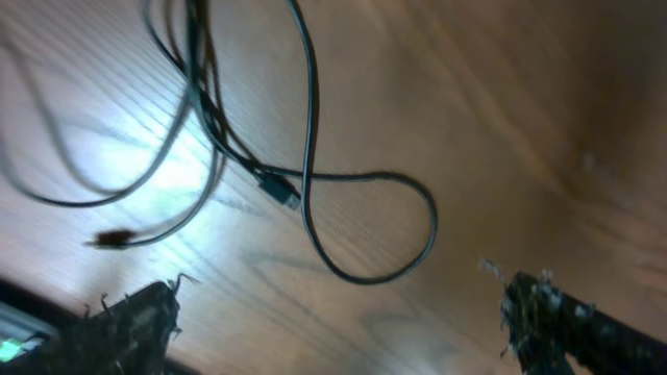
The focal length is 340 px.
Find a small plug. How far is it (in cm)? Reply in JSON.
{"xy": [276, 186], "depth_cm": 29.2}
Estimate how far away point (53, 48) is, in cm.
24.6
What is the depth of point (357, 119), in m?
0.28
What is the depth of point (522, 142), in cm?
29.4
